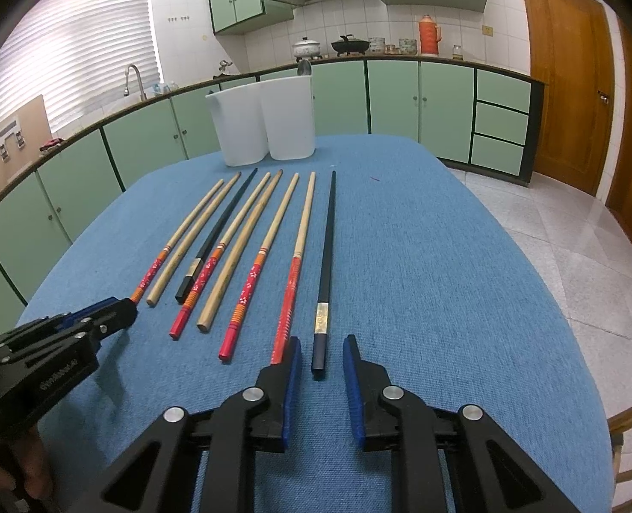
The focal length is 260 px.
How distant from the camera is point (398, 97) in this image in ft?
4.883

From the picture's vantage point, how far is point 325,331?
127 millimetres

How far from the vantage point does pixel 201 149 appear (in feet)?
5.253

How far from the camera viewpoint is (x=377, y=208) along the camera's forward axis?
0.224 m

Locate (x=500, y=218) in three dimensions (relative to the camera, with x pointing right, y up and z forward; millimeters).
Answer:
(935, 211, 1087)

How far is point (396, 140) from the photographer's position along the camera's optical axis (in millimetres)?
411

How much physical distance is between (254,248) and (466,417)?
0.578 ft

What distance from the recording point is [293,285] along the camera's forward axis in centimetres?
15.5

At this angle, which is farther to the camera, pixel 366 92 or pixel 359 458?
pixel 366 92

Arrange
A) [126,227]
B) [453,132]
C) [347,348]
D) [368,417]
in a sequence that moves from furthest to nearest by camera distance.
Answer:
[453,132] > [126,227] > [347,348] > [368,417]

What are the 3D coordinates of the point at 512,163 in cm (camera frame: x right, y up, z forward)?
(131.3, 66.1, 132.7)

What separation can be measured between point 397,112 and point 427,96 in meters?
0.255

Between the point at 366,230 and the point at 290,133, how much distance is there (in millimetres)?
221

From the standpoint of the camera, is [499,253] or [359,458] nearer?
[359,458]

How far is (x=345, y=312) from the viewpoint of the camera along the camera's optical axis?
0.139 metres

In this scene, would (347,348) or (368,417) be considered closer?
(368,417)

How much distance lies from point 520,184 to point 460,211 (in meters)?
1.799

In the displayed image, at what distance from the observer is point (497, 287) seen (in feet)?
0.450

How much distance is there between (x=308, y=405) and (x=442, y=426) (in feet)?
0.199

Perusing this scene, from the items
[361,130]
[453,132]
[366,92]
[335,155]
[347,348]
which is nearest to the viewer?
[347,348]

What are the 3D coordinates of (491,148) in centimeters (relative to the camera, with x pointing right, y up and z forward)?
(116.0, 75.1, 135.8)

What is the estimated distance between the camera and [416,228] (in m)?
0.194

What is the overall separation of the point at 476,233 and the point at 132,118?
5.564ft
